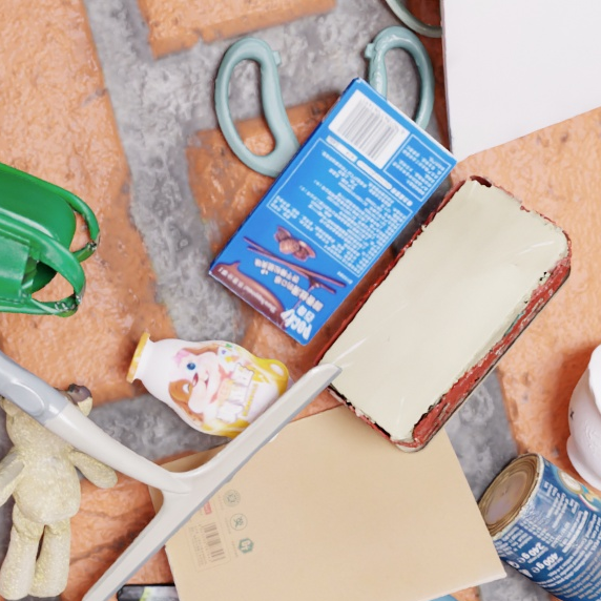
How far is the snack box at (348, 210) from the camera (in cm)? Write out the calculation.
Opposite edges: (407, 115), (256, 310)
Physical span ≈ 16.2 cm
Apparent span = √((407 - 256)² + (310 - 115)²) = 247 px
Focal length ≈ 960 px
Distance from the camera = focal length × physical span / apparent span = 960 × 16.2 / 247 = 63.0 cm
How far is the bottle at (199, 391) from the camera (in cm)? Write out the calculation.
Opposite edges: (139, 338), (282, 394)
Physical span ≈ 10.3 cm
Apparent span = √((282 - 139)² + (394 - 338)²) = 154 px
Distance from the camera = focal length × physical span / apparent span = 960 × 10.3 / 154 = 64.2 cm
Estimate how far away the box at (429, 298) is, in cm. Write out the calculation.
Opposite edges: (528, 209), (360, 419)
Physical span ≈ 17.3 cm
Apparent span = √((528 - 360)² + (419 - 209)²) = 269 px
Distance from the camera = focal length × physical span / apparent span = 960 × 17.3 / 269 = 61.7 cm
